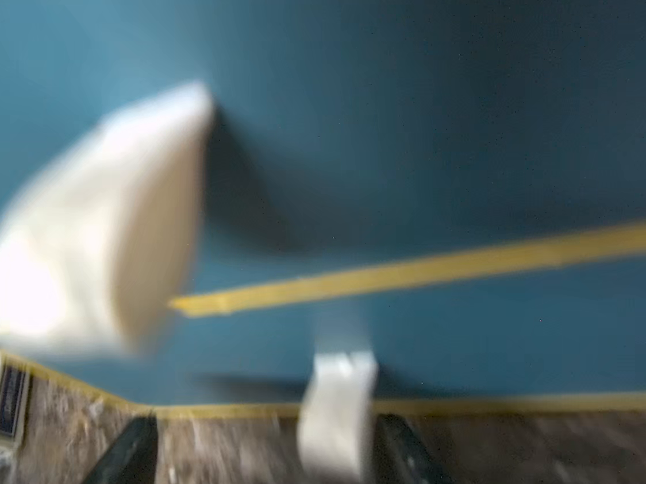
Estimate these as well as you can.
**Question:** i need the depth for pixel (590, 423)
Use a full sentence.
**Answer:** As far as I can tell, pixel (590, 423) is 11.1 centimeters from the camera.

**Question:** Looking at this photo, what's the depth of pixel (322, 419)? Use a full sentence.
**Answer:** The depth of pixel (322, 419) is 8.7 centimeters.

**Question:** Nearer to camera: pixel (614, 47), or pixel (603, 478)? Use a full sentence.
**Answer:** Of pixel (614, 47) and pixel (603, 478), the shallower in depth is pixel (614, 47).

**Question:** How far from the camera would you say pixel (251, 357) is? Use a full sentence.
**Answer:** The z-distance from the camera to pixel (251, 357) is 9.8 centimeters.

